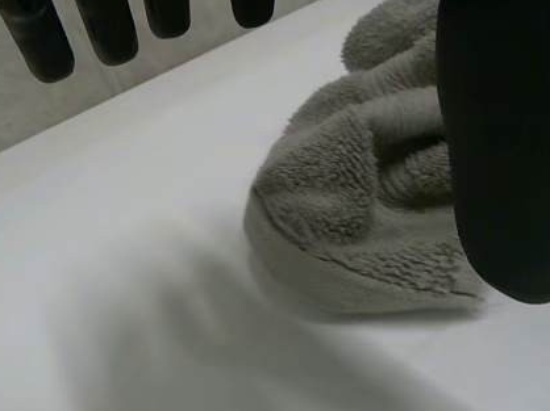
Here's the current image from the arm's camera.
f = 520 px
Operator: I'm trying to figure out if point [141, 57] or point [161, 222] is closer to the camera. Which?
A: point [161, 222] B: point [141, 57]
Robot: A
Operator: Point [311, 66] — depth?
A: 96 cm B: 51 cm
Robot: B
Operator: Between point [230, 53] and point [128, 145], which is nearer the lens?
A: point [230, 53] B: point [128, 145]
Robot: B
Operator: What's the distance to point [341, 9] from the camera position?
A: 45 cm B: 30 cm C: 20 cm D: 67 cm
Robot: D
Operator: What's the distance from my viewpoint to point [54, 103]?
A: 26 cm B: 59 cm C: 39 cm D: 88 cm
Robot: B
